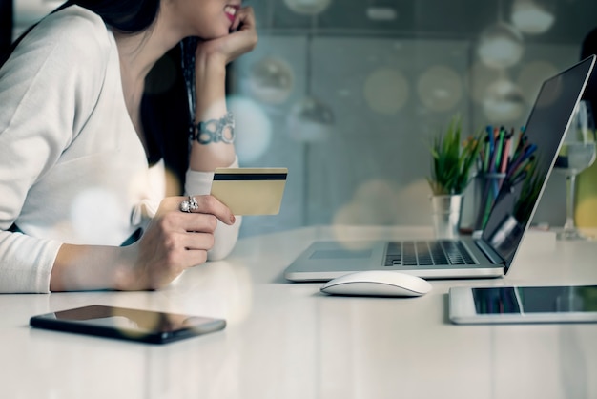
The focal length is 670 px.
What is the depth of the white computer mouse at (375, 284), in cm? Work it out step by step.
Opposite edges: (325, 283), (431, 286)
Physical span across the line of sight ≈ 13.3 cm
Span in the image = √((431 − 325)² + (286 − 283)²) = 106 px
Depth = focal length × physical span ÷ span in the image = 670 × 13.3 ÷ 106 = 84.1 cm
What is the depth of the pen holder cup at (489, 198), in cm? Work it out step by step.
Opposite edges: (497, 172), (474, 232)
Physical span across the line of sight ≈ 16.8 cm
Span in the image = √((497 − 474)² + (232 − 172)²) = 64 px
Depth = focal length × physical span ÷ span in the image = 670 × 16.8 ÷ 64 = 175.9 cm
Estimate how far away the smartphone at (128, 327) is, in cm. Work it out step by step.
Opposite edges: (41, 314), (209, 333)
Physical span across the line of sight ≈ 16.3 cm
Span in the image = √((209 − 41)² + (333 − 314)²) = 169 px
Depth = focal length × physical span ÷ span in the image = 670 × 16.3 ÷ 169 = 64.6 cm
